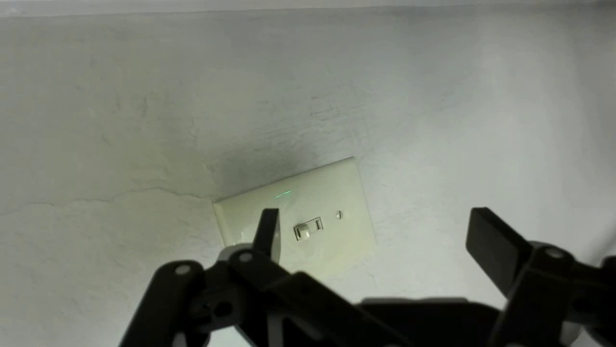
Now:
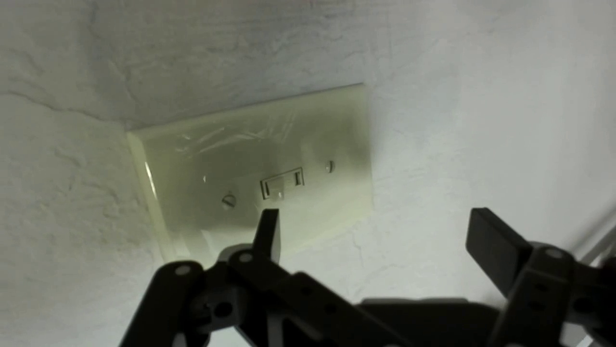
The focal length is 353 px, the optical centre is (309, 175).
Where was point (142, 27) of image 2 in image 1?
[219, 143]
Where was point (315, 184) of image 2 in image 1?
[331, 228]
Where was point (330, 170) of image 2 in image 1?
[340, 217]
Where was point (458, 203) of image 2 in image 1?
[448, 236]
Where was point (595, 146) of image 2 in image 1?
[567, 180]
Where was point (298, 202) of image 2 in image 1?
[320, 241]
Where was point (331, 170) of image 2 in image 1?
[340, 217]
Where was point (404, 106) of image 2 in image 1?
[386, 168]
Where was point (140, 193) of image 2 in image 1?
[221, 241]
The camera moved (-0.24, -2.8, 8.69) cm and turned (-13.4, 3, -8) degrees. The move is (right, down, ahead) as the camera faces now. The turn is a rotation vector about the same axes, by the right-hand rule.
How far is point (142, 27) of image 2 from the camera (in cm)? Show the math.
In image 1: (219, 143)
Lens distortion: small
Without the rotation = (219, 143) rotated by (13.4, -3, 8) degrees = (205, 41)
Shift in x = 205 - 142 = 63 px
Pixels from centre = 205 - 309 = -104 px
Depth = (focal length * move right - pixels from centre * move ahead) / shift = (353 * (-0.24) - (-104) * 8.69) / 63 = (-84.72 - (-903.76)) / 63 = 819.04 / 63 = 13.0 cm
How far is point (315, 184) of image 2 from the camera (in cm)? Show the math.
In image 1: (331, 228)
Lens distortion: small
Without the rotation = (331, 228) rotated by (13.4, -3, 8) degrees = (311, 146)
Shift in y = 146 - 184 = -38 px
Pixels from centre = 146 - 175 = -29 px
Depth = (focal length * move down - pixels from centre * move ahead) / shift = (353 * (-2.8) - (-29) * 8.69) / (-38) = (-988.4 - (-252.01)) / (-38) = -736.39 / (-38) = 19.4 cm
